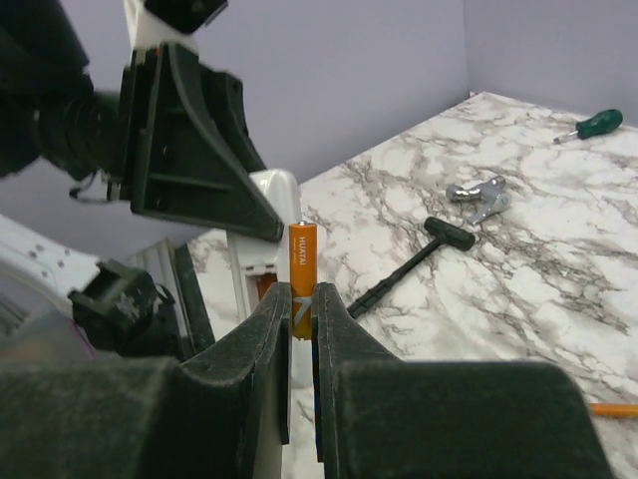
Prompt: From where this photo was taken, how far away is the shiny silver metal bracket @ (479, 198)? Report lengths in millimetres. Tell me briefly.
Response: Around 571 mm.

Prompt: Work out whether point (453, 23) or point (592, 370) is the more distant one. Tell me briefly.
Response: That's point (453, 23).

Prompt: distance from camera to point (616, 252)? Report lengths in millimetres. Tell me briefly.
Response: The camera is 444 mm from point (616, 252).

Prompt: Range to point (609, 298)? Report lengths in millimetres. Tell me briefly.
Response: It's 405 mm away.

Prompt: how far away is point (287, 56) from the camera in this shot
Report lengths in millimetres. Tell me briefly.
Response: Approximately 693 mm.

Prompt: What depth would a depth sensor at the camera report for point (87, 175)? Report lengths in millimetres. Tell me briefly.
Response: Point (87, 175) sits about 280 mm away.

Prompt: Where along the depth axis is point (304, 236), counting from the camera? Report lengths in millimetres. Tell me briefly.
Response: 140 mm from the camera.

